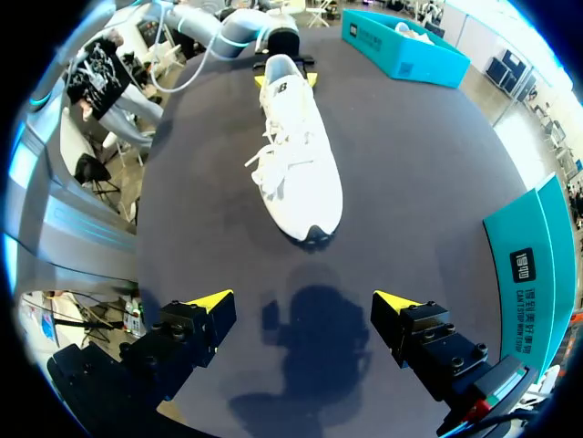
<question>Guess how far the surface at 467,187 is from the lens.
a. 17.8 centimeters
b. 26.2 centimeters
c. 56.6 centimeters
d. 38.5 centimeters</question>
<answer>b.</answer>
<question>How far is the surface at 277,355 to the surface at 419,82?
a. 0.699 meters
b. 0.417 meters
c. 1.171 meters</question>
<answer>a.</answer>
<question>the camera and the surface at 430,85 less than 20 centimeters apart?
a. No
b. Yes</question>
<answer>a.</answer>
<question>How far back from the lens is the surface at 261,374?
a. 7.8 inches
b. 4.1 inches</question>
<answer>a.</answer>
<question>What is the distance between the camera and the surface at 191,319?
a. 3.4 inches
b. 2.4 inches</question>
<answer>b.</answer>
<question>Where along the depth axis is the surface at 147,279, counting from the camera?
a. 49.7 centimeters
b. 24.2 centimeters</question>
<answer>b.</answer>
